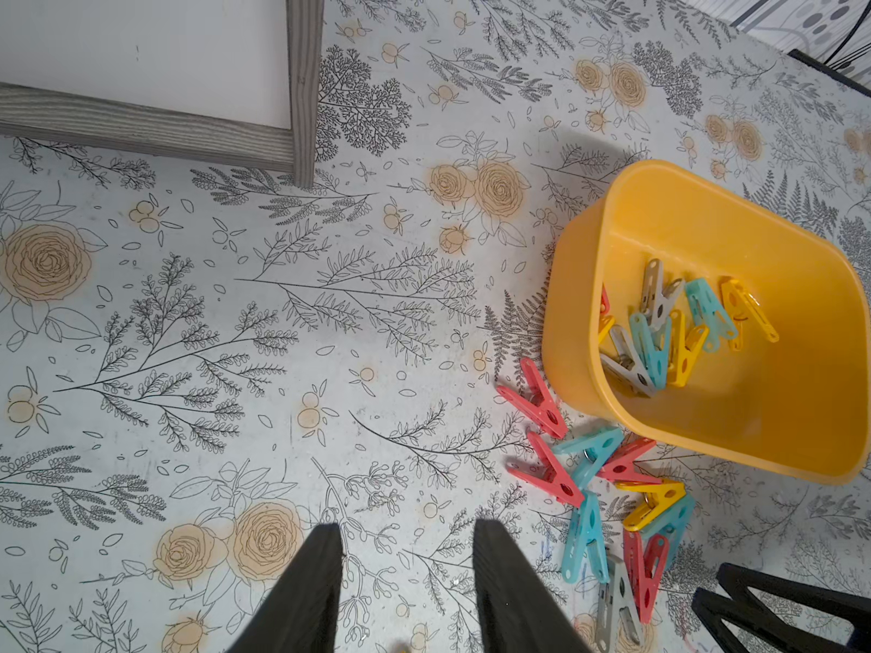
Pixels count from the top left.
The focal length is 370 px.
### Which is the farther of the red clothespin at (539, 409) and the yellow clothespin at (666, 493) from the gripper's fingertips?
(A) the yellow clothespin (B) the red clothespin
(A) the yellow clothespin

### With fingertips that can travel 4.5 inches in a straight line, would the gripper fail to reach the teal clothespin at (587, 524)?
(A) No (B) Yes
(B) Yes

